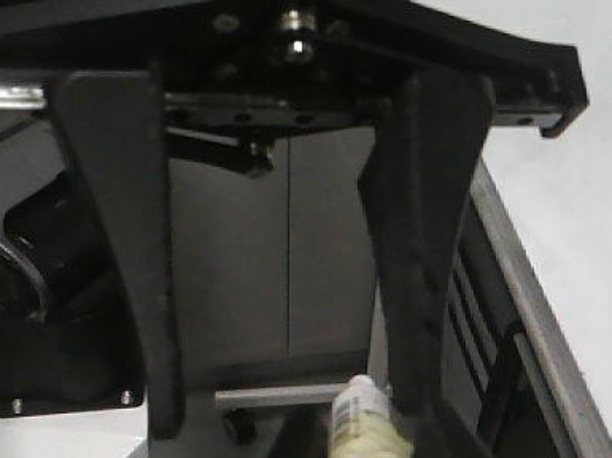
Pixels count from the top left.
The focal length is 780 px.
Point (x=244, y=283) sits 1205 mm from the camera.
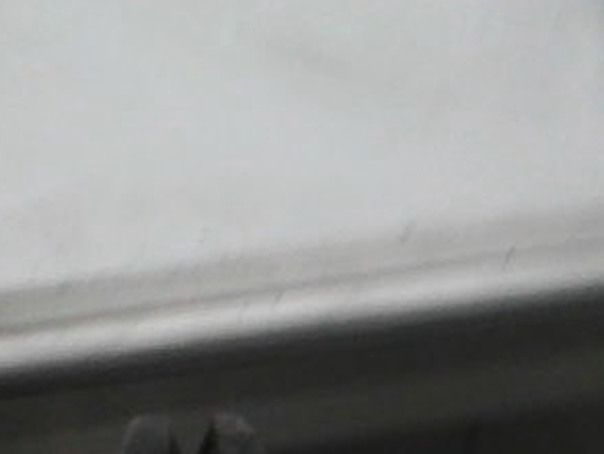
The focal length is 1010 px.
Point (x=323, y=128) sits 249 mm from the camera.
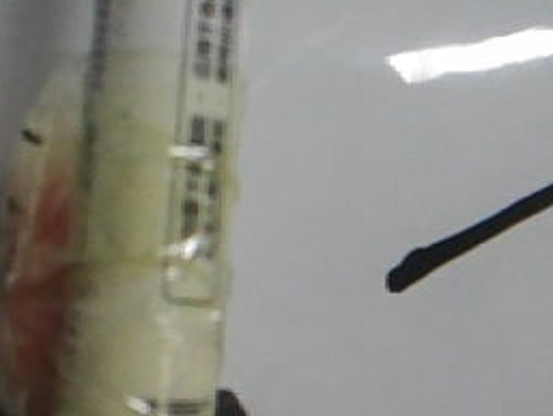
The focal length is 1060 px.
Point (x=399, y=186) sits 142 mm from the camera.
